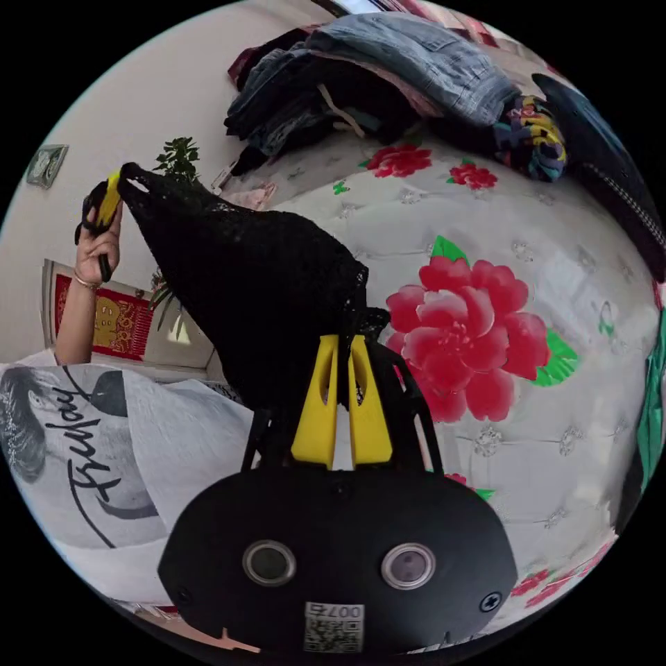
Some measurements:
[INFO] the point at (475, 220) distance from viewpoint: 7.6 inches.
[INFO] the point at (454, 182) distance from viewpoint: 8.4 inches.
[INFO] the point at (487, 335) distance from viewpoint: 6.9 inches.
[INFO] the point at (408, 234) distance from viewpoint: 9.6 inches.
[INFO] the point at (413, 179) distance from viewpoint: 9.9 inches.
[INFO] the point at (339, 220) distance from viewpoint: 12.3 inches.
